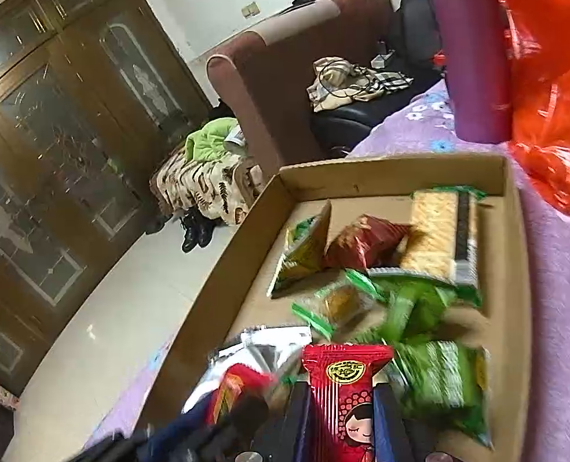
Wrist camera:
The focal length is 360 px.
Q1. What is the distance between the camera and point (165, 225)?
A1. Around 2.79 m.

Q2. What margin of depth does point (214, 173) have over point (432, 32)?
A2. Point (214, 173) sits 0.57 m further back.

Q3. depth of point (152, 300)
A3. Roughly 2.03 m.

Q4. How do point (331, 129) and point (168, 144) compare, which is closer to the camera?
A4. Point (331, 129) is closest.

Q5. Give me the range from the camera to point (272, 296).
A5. Maybe 0.27 m.

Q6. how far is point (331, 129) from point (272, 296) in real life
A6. I'd say 1.14 m.

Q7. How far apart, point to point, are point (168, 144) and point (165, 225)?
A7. Approximately 0.81 m.

